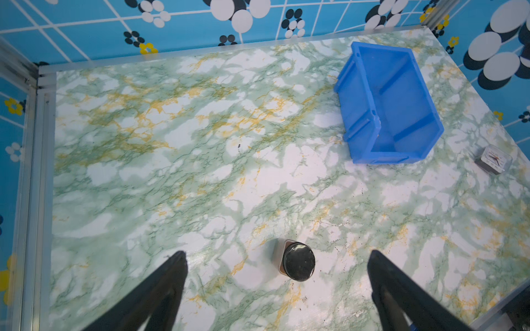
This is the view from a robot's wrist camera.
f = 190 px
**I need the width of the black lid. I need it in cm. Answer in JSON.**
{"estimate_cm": 4.4}

